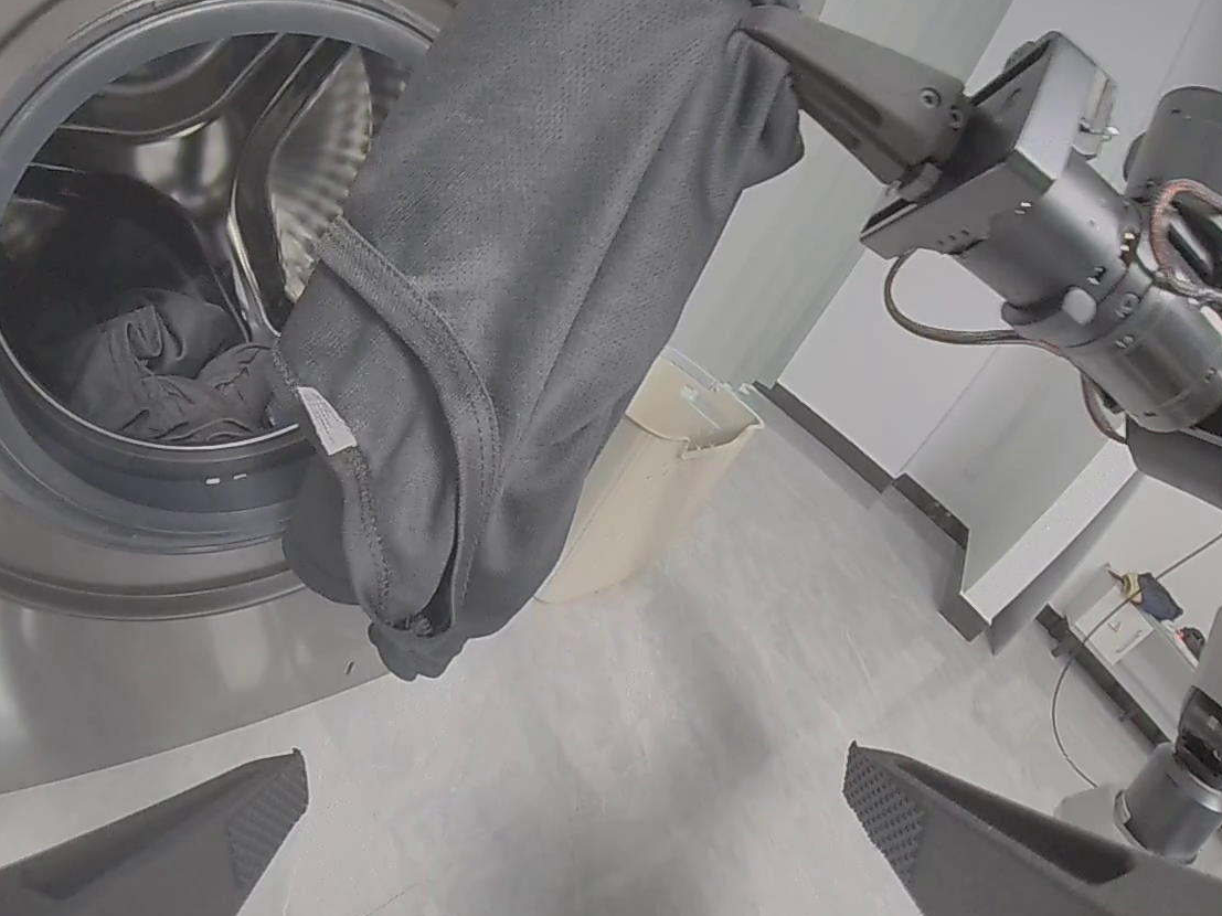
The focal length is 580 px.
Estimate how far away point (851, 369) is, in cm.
227.9
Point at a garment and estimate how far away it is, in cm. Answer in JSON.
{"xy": [545, 191], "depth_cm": 14.2}
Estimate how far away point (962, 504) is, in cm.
222.3
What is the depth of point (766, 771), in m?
0.808
